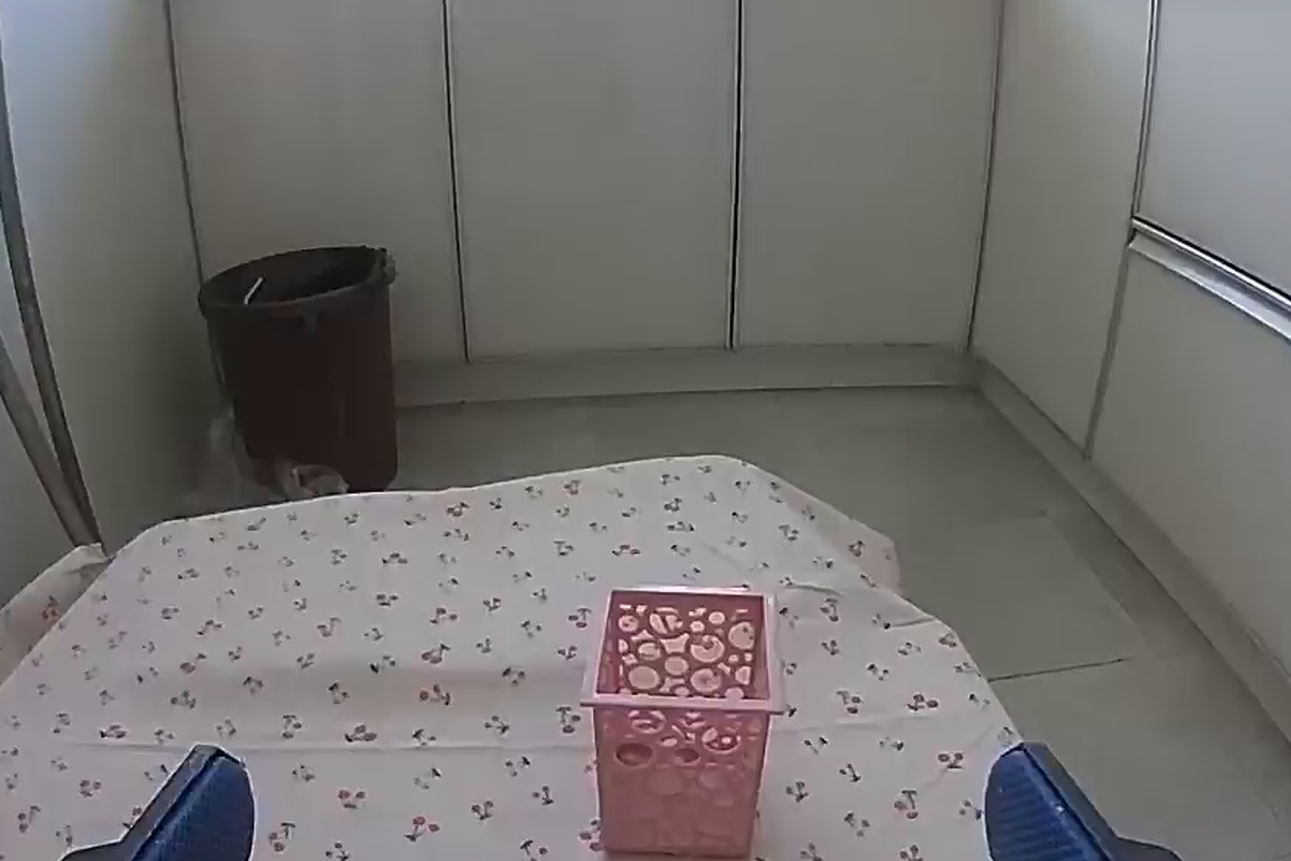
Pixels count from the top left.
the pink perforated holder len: 12 cm.
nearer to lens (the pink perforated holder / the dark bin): The pink perforated holder.
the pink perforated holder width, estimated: 7 cm.
